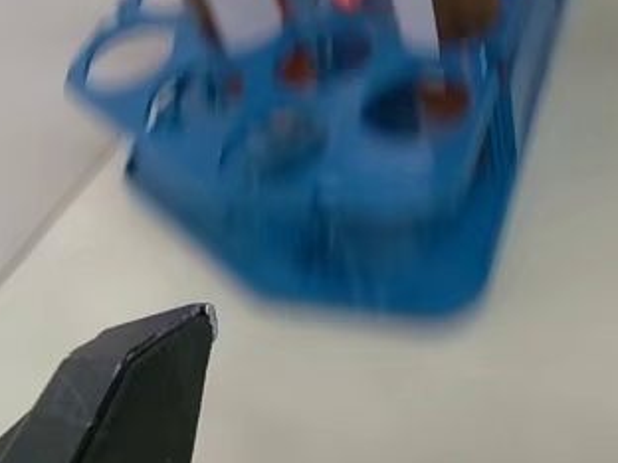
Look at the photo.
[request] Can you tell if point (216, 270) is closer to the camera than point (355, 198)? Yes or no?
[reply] No
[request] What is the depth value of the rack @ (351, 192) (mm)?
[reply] About 186 mm
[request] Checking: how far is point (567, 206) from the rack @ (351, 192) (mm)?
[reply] About 69 mm
